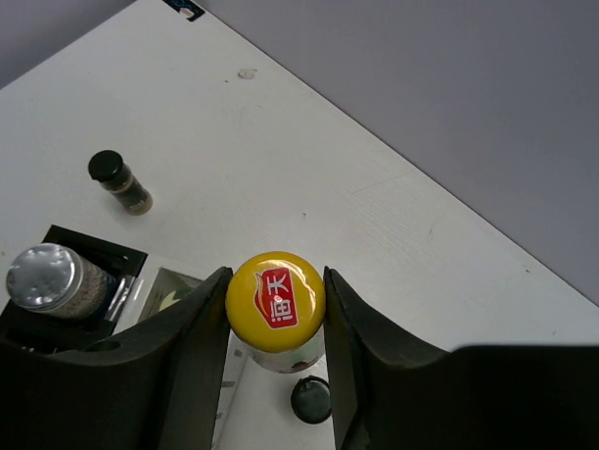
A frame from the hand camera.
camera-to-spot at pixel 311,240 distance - 0.518 meters
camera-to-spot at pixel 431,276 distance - 0.501 meters
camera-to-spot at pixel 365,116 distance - 0.571 meters
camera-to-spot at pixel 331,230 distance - 0.523 meters
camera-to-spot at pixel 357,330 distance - 0.085 meters
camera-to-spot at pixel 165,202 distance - 0.538 meters
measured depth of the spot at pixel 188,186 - 0.547 meters
